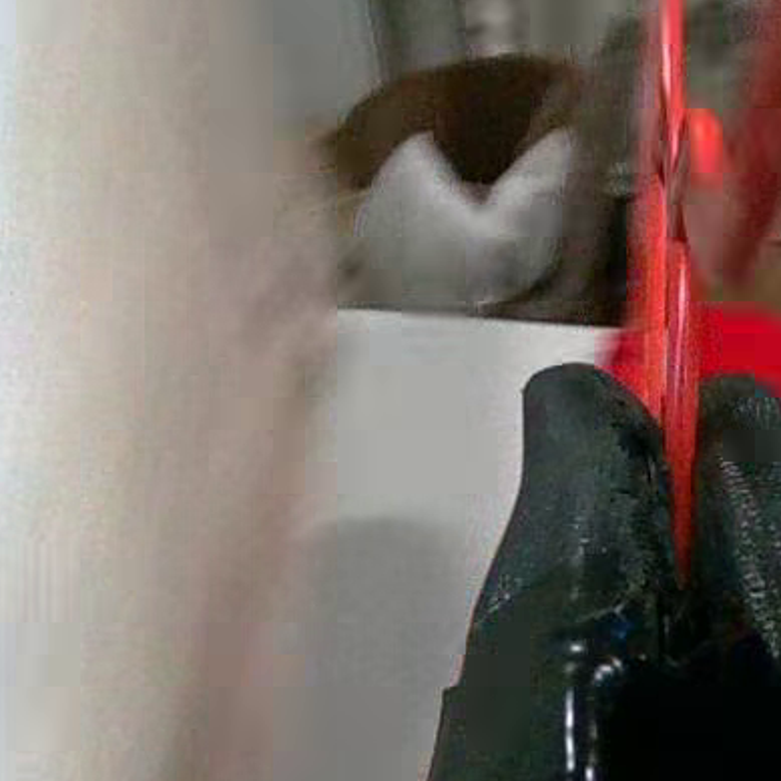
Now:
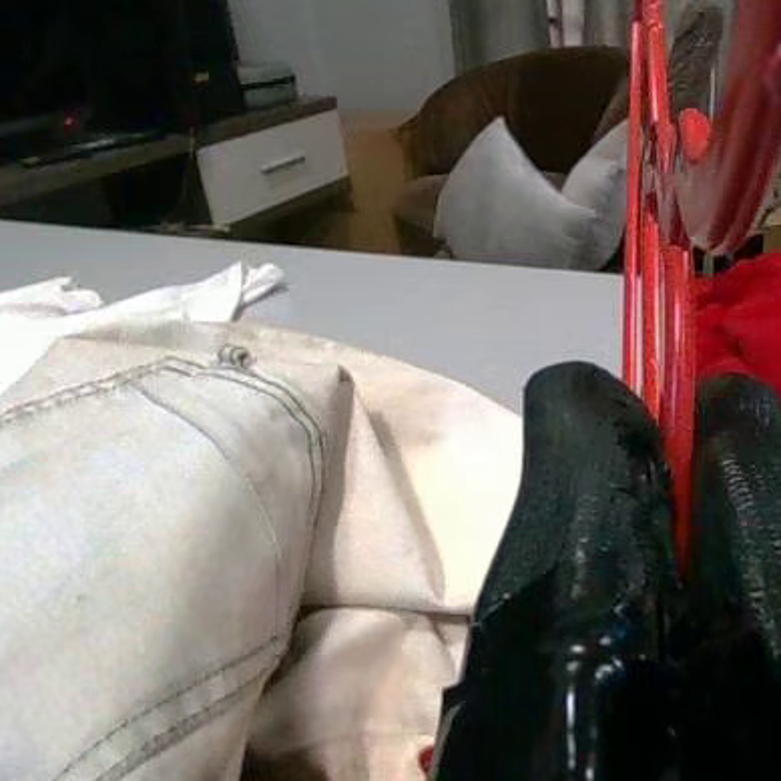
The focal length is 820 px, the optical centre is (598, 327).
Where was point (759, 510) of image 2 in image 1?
on the gripper
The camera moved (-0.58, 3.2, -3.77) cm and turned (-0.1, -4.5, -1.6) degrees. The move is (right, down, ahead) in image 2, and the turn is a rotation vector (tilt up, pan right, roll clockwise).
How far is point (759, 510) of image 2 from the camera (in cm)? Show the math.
In image 1: it moves with the camera, so can't triangulate
Estimated depth: about 6.7 cm
